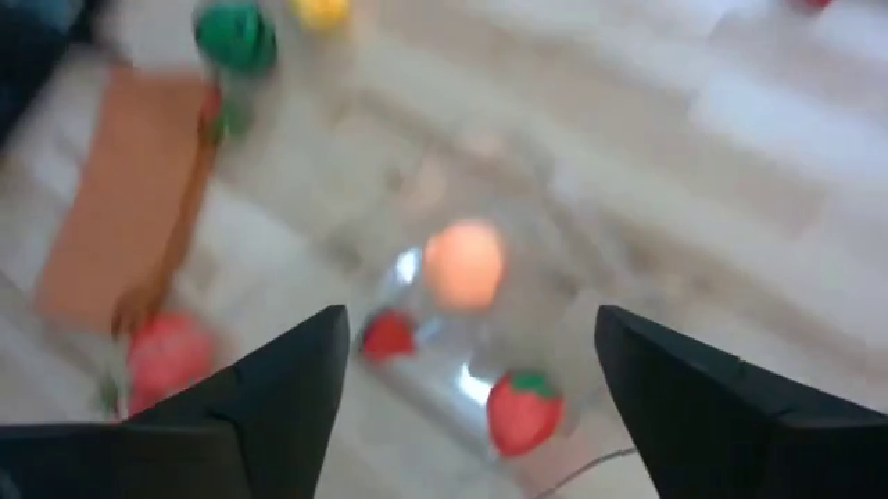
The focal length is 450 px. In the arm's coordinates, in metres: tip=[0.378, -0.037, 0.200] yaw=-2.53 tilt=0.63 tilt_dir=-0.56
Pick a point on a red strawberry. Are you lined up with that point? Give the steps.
Red strawberry: at (525, 404)
Going straight down, the gripper lands at: (542, 339)
Offset right in the picture ~ -0.007 m
Offset up in the picture ~ -0.036 m
Picture right, in the arm's axes = (cos(yaw), sin(yaw)) = (cos(-2.53), sin(-2.53)) = (-0.819, -0.574)
Picture up, in the arm's axes = (-sin(yaw), cos(yaw)) = (0.574, -0.819)
Move = offset right * picture right + offset up * picture up = -0.007 * (-0.819, -0.574) + (-0.036) * (0.574, -0.819) = (-0.015, 0.034) m
Target = tip + move = (0.378, -0.037) + (-0.015, 0.034) = (0.363, -0.003) m
Distance to move = sqrt((-0.015)**2 + 0.034**2) = 0.037 m
Lined up (within 0.02 m)? 0.037 >= 0.02, so no
